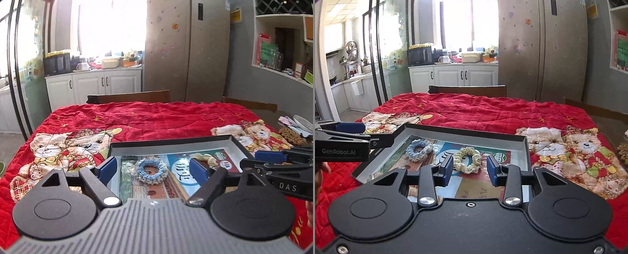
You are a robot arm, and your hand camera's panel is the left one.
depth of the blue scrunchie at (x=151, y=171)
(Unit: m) Its depth is about 0.285 meters.
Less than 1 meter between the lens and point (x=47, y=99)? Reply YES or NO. NO.
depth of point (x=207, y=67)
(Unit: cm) 138.3 centimeters, roughly.
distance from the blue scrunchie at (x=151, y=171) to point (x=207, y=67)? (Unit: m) It comes to 1.413 meters.
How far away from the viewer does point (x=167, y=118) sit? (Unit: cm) Around 51.6 centimeters.
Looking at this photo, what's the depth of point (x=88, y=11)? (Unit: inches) Point (x=88, y=11) sits about 61.2 inches away.
